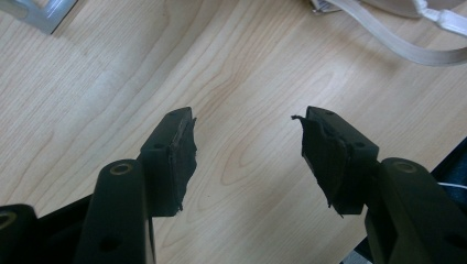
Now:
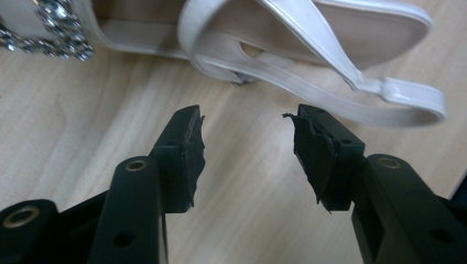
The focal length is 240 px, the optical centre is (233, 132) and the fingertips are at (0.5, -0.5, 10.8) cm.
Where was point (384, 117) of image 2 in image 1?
[429, 56]
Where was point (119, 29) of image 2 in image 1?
out of view
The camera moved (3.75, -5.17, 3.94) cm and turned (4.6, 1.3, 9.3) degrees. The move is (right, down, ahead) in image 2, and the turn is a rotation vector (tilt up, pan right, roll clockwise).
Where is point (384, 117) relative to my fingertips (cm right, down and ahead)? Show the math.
In image 1: (429, 56)
Lens distortion: small
With the camera's turn undone = (429, 56) rotated by (-4.6, -1.3, -9.3) degrees = (403, 49)
Shift in y = 49 - 117 = -68 px
Pixels from centre = 49 - 132 = -83 px
Depth = (focal length · move down - pixels from centre · move ahead) / shift = (240 · (-5.17) - (-83) · 3.94) / (-68) = (-1240.8 - (-327.02)) / (-68) = -913.78 / (-68) = 13.4 cm
Right of the camera = (x - centre x) · depth / focal length = (384 - 233) · 13.4 / 240 = 8.4 cm
Down from the camera = (y - centre y) · depth / focal length = (117 - 132) · 13.4 / 240 = -0.8 cm
From the fingertips = (right, down, depth) - fingertips = (8.4, -0.8, 13.4) - (0.5, -0.5, 10.8) = (7.9, -0.3, 2.6) cm
If I closed now, would that point be between the fingertips? no
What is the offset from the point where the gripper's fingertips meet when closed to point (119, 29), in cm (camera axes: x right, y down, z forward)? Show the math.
In image 1: out of view, so can't triangulate
Estimated depth ≈ 14.0 cm
Right of the camera = (x - centre x) · depth / focal length = (119 - 233) · 14.0 / 240 = -6.7 cm
Down from the camera = (y - centre y) · depth / focal length = (29 - 132) · 14.0 / 240 = -6.0 cm
From the fingertips = (right, down, depth) - fingertips = (-6.7, -6.0, 14.0) - (0.5, -0.5, 10.8) = (-7.2, -5.5, 3.2) cm
If I closed now, would that point be between the fingertips? no
